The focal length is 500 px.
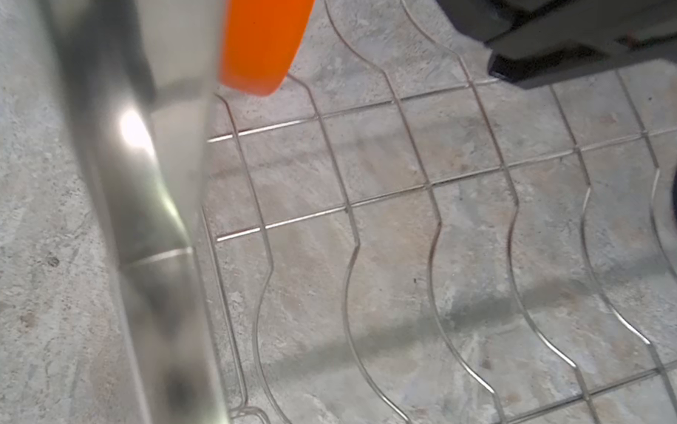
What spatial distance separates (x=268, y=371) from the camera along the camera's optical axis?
21.1 cm

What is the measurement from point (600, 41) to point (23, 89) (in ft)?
0.75

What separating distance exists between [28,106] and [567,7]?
0.22 m

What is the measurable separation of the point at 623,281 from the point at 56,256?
276mm

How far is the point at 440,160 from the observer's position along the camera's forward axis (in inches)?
10.98

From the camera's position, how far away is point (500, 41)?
13.2 cm

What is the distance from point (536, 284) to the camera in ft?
0.88

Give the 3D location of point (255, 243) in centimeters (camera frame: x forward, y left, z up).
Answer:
(23.1, 4.0, -1.4)

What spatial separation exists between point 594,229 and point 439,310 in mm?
97

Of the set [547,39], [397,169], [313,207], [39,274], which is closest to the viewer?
[547,39]

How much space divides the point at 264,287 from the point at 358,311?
1.77 inches

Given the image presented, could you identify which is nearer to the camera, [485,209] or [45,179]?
[45,179]

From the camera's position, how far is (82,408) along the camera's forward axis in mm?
180

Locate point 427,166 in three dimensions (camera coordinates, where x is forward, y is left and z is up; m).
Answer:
(0.276, -0.042, 0.019)

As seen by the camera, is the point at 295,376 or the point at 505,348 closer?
the point at 295,376

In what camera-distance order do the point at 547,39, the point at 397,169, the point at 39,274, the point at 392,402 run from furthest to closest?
the point at 397,169, the point at 392,402, the point at 39,274, the point at 547,39

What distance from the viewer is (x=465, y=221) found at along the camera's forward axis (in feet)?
0.88

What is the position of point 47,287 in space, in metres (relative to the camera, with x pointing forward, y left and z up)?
(0.194, 0.126, -0.030)

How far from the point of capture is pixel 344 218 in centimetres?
25.0

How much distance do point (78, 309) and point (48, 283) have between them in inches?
0.69

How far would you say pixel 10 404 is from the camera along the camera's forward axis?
0.564 feet

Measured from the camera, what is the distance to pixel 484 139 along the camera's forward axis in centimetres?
29.2

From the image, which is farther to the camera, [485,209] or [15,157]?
[485,209]
